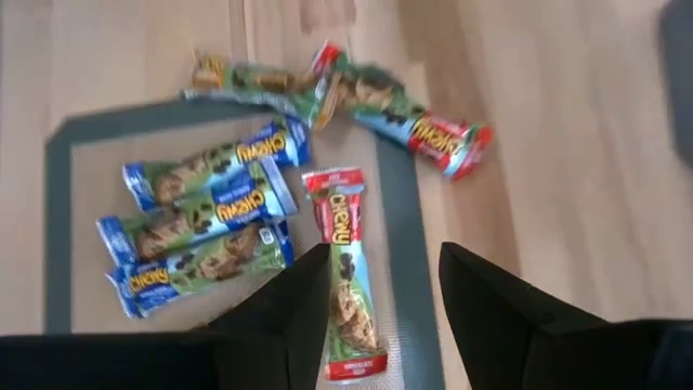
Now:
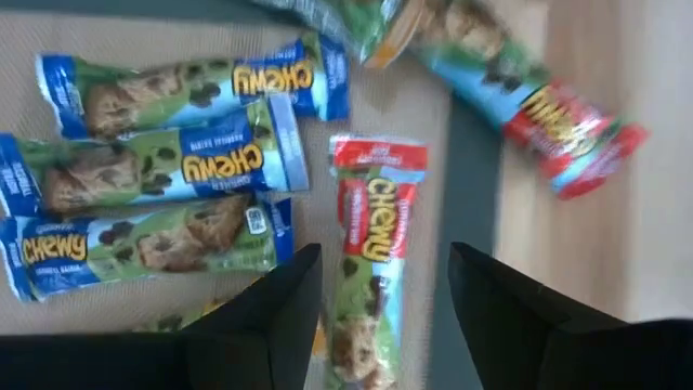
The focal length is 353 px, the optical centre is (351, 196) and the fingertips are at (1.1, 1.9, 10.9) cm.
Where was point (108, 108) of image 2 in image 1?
[167, 187]
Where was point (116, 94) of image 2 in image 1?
[171, 178]
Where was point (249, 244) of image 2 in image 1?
[265, 251]
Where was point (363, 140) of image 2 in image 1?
[322, 173]
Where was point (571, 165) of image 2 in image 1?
[451, 160]
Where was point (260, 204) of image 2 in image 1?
[267, 225]
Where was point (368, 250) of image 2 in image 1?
[336, 239]
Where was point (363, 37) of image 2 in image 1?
[308, 113]
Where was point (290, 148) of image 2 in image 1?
[280, 188]
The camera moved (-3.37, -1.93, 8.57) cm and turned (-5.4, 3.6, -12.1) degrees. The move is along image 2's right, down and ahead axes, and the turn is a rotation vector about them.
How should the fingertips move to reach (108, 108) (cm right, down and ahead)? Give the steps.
Same point in image 1: (167, 187)
Lens distortion: small
Without the rotation = (167, 187) rotated by (5.4, -3.6, 12.1) degrees = (145, 110)
Disparity in x = 145 - 108 = 37 px
Pixels from centre = 145 - 351 = -206 px
Depth = (focal length * move right - pixels from centre * move ahead) / disparity = (353 * (-3.37) - (-206) * 8.57) / 37 = (-1189.61 - (-1765.42)) / 37 = 575.81 / 37 = 15.6 cm
Right of the camera: about -10.9 cm
Down from the camera: about -3.9 cm
Offset = (right, down, depth) - fingertips = (-10.9, -3.9, 15.6) - (1.1, 1.9, 10.9) = (-12.0, -5.8, 4.7) cm
Between the fingers? no
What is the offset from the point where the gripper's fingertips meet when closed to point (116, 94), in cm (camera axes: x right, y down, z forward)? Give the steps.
Same point in image 1: (171, 178)
Lens distortion: small
Without the rotation = (171, 178) rotated by (5.4, -3.6, 12.1) degrees = (151, 102)
Disparity in x = 151 - 116 = 35 px
Pixels from centre = 151 - 351 = -200 px
Depth = (focal length * move right - pixels from centre * move ahead) / disparity = (353 * (-3.37) - (-200) * 8.57) / 35 = (-1189.61 - (-1714)) / 35 = 524.39 / 35 = 15.0 cm
Right of the camera: about -10.2 cm
Down from the camera: about -4.3 cm
Offset = (right, down, depth) - fingertips = (-10.2, -4.3, 15.0) - (1.1, 1.9, 10.9) = (-11.3, -6.2, 4.1) cm
Between the fingers? no
